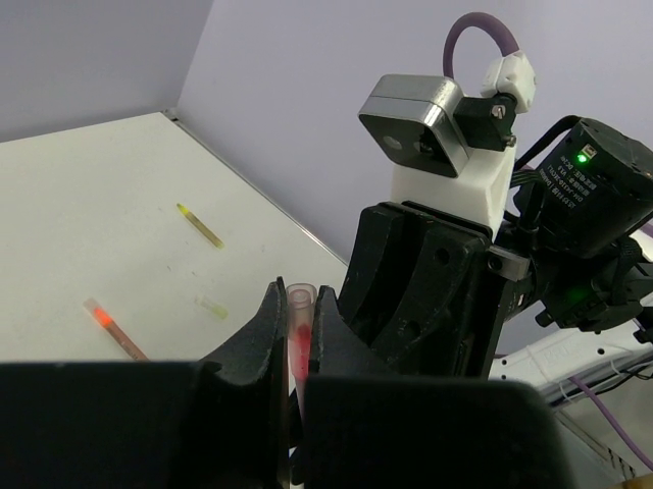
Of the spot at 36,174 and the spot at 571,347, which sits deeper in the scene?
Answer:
The spot at 36,174
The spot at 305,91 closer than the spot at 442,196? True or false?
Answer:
False
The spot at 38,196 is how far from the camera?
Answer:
53.7 centimeters
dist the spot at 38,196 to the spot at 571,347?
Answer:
71.4 centimeters
